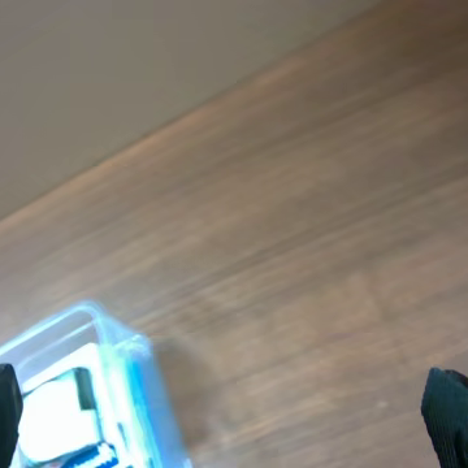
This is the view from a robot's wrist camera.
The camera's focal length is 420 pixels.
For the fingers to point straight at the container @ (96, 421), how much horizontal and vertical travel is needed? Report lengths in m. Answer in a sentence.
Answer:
Slide 0.108 metres left and 0.200 metres down.
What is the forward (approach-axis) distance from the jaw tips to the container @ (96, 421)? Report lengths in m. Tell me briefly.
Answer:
Approx. 0.165 metres.
